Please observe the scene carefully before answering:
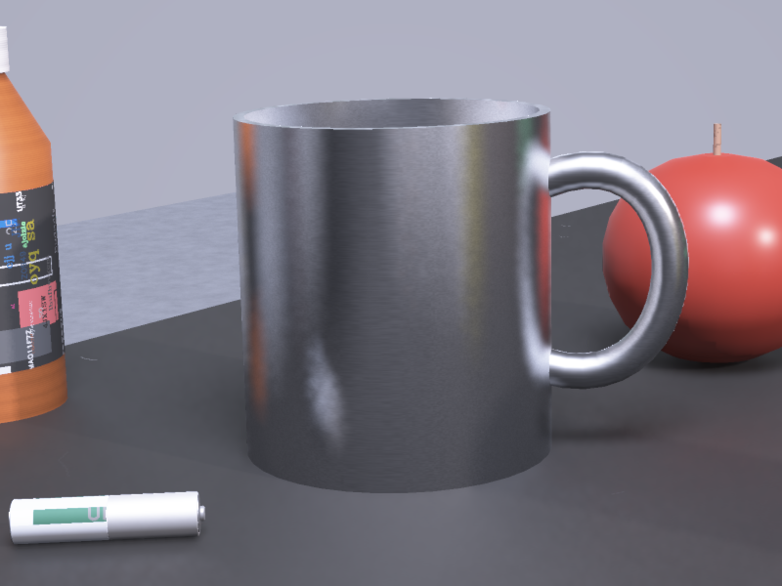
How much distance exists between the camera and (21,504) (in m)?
0.38

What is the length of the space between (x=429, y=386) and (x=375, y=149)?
0.06 meters

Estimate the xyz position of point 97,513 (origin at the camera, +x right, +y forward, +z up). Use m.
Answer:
(-0.069, 0.378, -0.052)

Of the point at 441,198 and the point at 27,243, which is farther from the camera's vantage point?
the point at 27,243

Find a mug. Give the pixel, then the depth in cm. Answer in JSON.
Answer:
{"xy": [419, 288], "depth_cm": 40.1}

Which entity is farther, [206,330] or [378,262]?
[206,330]

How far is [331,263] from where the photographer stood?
0.40 meters

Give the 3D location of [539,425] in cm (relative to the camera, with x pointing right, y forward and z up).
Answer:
(4.0, 43.1, -3.5)

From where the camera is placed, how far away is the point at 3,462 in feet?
1.46

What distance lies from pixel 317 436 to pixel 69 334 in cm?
394.2

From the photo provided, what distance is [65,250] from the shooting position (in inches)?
217.11

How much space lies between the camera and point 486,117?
46.3 centimetres

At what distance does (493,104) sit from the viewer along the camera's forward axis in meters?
0.46

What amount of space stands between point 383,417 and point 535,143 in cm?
8.0

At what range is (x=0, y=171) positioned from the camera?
470 millimetres

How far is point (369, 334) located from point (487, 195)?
0.149ft

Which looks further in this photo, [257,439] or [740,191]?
[740,191]

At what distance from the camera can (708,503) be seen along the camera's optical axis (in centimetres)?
39.9
